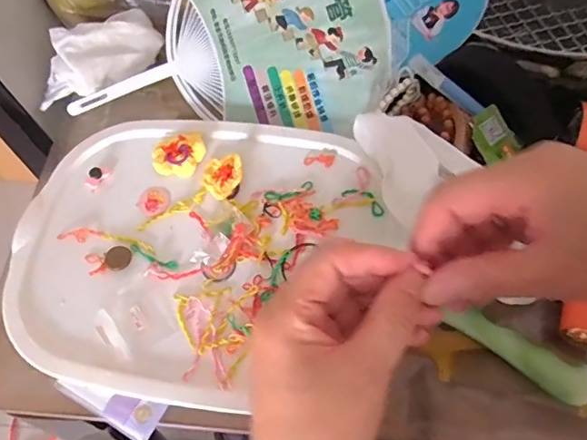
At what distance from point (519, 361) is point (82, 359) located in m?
0.320

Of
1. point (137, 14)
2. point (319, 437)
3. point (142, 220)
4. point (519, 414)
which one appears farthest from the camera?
point (137, 14)

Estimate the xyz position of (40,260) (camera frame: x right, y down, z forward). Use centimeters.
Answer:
(-20.6, 3.3, 40.7)

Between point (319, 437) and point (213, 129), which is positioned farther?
point (213, 129)

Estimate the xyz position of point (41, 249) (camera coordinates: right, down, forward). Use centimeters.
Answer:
(-20.9, 2.4, 41.3)

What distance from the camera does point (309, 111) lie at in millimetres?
475

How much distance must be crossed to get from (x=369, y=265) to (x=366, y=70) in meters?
0.275

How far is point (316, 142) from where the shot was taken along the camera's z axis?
0.454 meters

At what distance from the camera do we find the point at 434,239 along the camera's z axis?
0.820 feet

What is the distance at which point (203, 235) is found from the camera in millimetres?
418

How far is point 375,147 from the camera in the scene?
40.9 centimetres

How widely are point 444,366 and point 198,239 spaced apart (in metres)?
0.215

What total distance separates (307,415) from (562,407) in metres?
0.249

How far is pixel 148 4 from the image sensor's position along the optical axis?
1.783ft

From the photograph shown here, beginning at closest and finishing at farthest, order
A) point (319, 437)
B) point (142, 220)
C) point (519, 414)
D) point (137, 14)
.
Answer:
1. point (319, 437)
2. point (519, 414)
3. point (142, 220)
4. point (137, 14)

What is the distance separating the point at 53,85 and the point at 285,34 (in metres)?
0.257

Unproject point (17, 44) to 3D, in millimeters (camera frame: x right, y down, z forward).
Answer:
(-294, -187, 538)

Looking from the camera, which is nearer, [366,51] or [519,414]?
[519,414]

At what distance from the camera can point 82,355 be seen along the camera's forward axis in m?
0.370

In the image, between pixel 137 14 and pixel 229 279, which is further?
pixel 137 14

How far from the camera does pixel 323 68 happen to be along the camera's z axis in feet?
1.551

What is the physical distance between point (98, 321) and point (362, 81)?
303mm

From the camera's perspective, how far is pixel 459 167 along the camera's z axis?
15.31 inches
